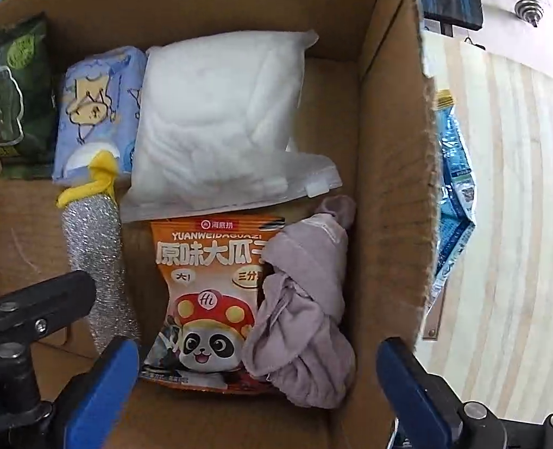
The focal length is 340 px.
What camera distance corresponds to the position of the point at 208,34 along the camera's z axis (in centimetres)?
18.6

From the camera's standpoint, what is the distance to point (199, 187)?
16.8 centimetres

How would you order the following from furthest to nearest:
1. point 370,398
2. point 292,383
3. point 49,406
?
point 292,383
point 370,398
point 49,406

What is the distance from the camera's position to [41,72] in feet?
0.568

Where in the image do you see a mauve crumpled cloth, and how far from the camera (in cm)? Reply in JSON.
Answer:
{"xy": [307, 315], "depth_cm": 15.7}

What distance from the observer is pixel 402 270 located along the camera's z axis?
12.0 centimetres

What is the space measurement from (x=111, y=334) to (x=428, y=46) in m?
0.309

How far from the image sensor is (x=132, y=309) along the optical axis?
188 millimetres

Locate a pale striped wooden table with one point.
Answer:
(546, 260)

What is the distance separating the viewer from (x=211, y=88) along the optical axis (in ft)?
0.534

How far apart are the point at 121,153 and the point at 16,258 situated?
0.148 meters

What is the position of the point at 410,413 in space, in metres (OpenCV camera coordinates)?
(0.038, 0.051, 0.076)

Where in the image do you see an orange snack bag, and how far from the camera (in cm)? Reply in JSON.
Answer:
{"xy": [203, 292], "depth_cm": 18.0}

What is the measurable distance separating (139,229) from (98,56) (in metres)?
0.131

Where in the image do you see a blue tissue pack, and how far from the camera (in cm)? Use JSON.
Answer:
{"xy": [95, 113], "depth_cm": 19.0}

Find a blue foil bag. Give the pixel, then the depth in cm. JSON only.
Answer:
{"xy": [454, 184], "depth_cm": 19.1}

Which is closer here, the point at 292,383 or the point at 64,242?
the point at 292,383

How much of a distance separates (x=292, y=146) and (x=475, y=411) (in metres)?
0.145

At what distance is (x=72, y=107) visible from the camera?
0.192 m

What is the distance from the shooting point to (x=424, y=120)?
106 mm

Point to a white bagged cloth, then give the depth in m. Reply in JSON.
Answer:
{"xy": [220, 119], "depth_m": 0.161}

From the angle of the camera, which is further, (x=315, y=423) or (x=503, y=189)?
(x=503, y=189)

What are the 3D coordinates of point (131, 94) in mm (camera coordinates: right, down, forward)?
(-89, -83, 184)
